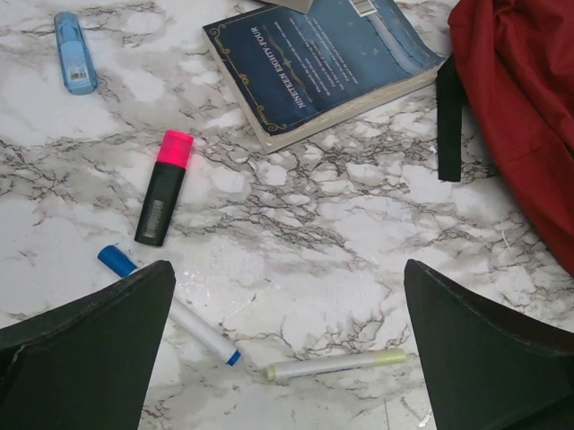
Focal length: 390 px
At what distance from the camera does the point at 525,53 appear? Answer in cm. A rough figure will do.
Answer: 38 centimeters
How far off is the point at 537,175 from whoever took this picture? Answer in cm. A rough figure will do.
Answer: 36 centimeters
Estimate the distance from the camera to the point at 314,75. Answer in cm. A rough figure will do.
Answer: 39 centimeters
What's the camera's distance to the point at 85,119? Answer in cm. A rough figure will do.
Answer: 37 centimeters
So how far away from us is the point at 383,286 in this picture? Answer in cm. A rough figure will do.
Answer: 36 centimeters
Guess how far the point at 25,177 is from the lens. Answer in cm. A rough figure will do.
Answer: 35 centimeters
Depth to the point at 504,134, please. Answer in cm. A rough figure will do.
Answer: 37 centimeters
